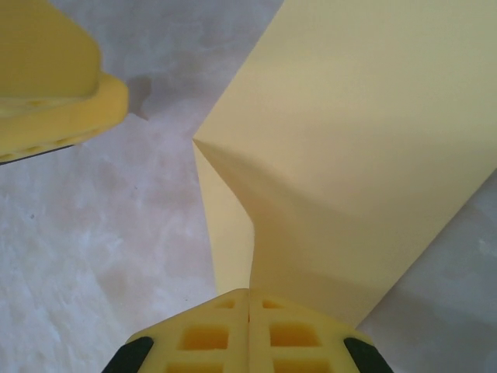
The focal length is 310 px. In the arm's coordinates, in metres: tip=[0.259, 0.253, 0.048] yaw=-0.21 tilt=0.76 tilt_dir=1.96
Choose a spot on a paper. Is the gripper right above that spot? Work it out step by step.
Paper: pixel (349, 137)
Where the gripper would land: (291, 288)
Offset right in the image ≈ 0.026 m
Offset up in the image ≈ 0.059 m
Image right, in the arm's axes = (cos(yaw), sin(yaw)) = (cos(-0.21), sin(-0.21)) = (0.978, -0.208)
Image up, in the arm's axes = (-sin(yaw), cos(yaw)) = (0.208, 0.978)
Move = offset right * image right + offset up * image up = 0.026 * (0.978, -0.208) + 0.059 * (0.208, 0.978) = (0.038, 0.052) m
New position = tip + move = (0.259, 0.253) + (0.038, 0.052) = (0.297, 0.305) m
Length of the move = sqrt(0.038^2 + 0.052^2) = 0.064 m
Lined up (within 0.02 m)? 0.064 >= 0.02, so no
